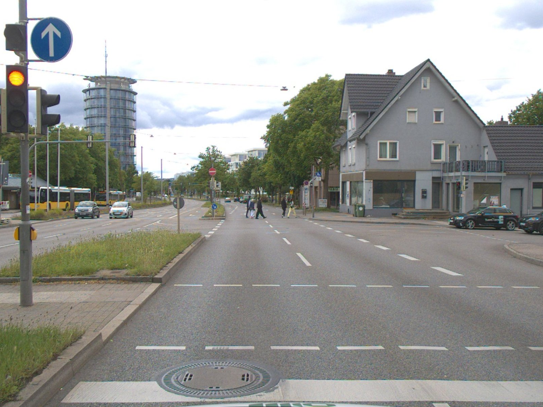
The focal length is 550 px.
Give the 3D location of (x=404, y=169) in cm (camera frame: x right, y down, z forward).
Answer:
(1068, -263, 4412)

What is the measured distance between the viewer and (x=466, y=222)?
1354 inches

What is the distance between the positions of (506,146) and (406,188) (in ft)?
28.9

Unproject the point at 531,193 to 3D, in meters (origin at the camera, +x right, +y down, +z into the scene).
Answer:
(19.09, -0.74, 40.46)

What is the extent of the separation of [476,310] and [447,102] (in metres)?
39.0

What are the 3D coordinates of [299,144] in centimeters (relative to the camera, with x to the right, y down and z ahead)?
(298, -595, 5853)

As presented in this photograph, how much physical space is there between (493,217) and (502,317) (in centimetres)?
2883

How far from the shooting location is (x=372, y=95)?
4768 cm

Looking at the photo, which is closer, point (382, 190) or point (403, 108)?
point (403, 108)

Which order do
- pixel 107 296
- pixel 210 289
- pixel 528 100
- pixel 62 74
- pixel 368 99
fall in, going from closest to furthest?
pixel 62 74
pixel 107 296
pixel 210 289
pixel 368 99
pixel 528 100

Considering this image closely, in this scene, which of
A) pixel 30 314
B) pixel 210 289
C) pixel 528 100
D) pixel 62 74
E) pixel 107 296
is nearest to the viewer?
pixel 30 314

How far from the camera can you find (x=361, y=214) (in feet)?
144

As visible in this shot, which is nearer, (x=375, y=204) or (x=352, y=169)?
(x=375, y=204)

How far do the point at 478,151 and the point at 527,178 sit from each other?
16.5ft

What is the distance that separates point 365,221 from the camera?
3769 cm

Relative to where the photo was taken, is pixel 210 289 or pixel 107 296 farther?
pixel 210 289

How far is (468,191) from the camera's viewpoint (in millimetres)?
40188

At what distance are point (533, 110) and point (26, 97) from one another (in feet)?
173

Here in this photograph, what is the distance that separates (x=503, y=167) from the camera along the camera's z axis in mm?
40050

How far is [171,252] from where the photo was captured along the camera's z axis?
41.5 feet

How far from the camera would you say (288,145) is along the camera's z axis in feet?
202

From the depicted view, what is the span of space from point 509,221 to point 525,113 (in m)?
22.0

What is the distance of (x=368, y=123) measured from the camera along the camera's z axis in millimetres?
43784
